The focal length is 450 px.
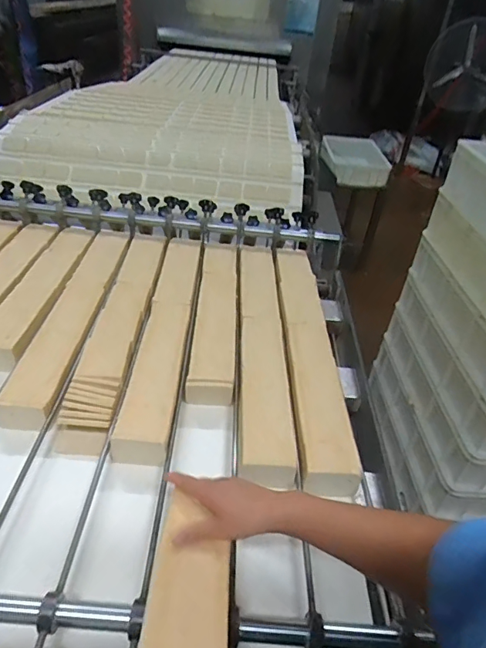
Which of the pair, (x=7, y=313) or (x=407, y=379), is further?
(x=407, y=379)

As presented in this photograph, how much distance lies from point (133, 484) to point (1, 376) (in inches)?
13.18

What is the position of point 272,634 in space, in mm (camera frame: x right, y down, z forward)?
(31, 321, 468)

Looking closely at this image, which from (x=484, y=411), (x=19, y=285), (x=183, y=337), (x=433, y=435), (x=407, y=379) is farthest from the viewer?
(x=407, y=379)

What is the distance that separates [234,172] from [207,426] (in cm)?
110.9

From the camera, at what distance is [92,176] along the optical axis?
1.561m

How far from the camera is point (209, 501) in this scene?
1.682ft

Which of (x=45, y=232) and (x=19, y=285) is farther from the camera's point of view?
(x=45, y=232)

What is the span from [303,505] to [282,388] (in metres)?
0.283

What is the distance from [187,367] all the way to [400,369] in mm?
993

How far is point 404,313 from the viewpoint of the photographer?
1493mm

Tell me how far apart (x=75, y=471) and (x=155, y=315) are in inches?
12.73

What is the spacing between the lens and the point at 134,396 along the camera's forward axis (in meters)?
0.704

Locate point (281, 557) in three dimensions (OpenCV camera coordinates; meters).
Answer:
(0.048, 0.291, 0.564)

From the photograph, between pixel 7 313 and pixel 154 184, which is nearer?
pixel 7 313

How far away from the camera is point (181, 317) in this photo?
0.862 m

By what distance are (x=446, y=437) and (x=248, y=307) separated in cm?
70.1

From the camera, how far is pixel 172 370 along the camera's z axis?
0.747m

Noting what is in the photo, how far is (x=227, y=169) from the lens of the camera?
159.7 centimetres

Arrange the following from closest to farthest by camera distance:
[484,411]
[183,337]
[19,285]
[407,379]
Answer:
[183,337], [19,285], [484,411], [407,379]

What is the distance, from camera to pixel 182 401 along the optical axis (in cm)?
75.8

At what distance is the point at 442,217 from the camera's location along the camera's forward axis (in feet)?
4.248

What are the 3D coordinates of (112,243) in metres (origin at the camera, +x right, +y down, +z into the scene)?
(-0.312, -0.192, 1.080)
